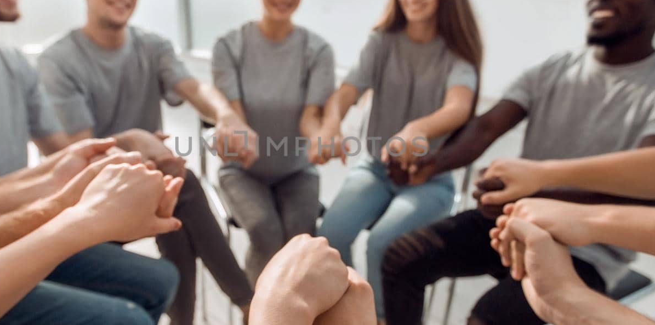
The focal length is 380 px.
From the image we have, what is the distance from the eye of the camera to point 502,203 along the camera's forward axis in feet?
2.62

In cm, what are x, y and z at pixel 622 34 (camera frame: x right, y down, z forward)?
(64, -28, 85)

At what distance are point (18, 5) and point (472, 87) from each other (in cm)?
112

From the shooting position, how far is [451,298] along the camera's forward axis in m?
1.08

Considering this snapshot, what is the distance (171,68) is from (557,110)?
3.47 feet

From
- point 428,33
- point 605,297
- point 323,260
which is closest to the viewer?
point 323,260

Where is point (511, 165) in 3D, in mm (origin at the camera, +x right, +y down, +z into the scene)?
(370, 5, 798)

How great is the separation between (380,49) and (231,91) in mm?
458

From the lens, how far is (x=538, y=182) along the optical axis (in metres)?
0.79

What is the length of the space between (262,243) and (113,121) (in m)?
0.57

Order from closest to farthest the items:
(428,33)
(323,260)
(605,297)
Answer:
(323,260) → (605,297) → (428,33)

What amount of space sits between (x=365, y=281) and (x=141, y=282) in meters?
0.56

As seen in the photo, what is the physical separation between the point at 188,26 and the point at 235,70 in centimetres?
166

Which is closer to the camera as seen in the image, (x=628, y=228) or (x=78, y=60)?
(x=628, y=228)

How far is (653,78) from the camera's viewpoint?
85 centimetres

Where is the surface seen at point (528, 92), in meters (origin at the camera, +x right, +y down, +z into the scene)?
(0.50, -0.18, 0.98)

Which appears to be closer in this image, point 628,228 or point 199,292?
point 628,228

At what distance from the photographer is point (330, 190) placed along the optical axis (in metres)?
1.23

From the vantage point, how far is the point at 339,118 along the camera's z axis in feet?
3.48

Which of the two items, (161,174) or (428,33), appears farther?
(428,33)

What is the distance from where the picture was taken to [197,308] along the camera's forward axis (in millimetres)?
1191

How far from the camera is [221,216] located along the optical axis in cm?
103

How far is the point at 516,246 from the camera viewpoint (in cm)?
68
